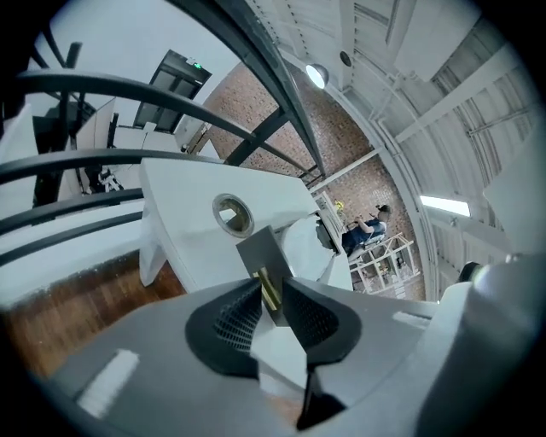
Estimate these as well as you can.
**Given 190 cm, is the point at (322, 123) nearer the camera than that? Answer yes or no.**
No

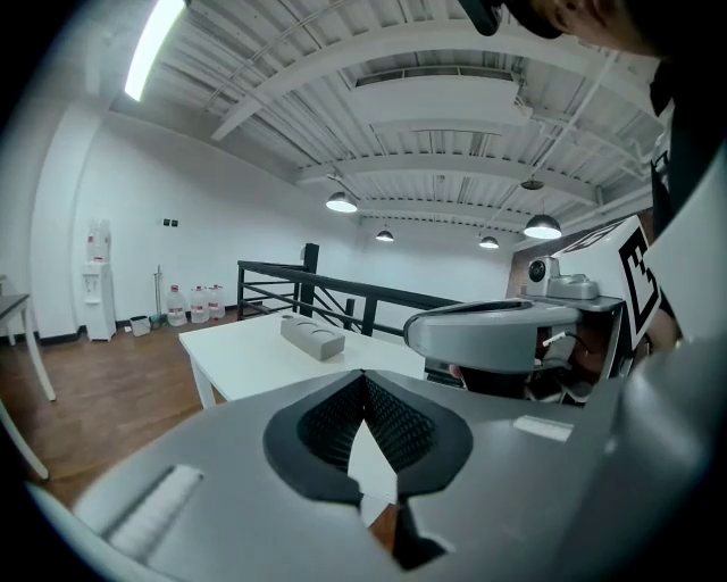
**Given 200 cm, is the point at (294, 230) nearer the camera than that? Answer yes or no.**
No

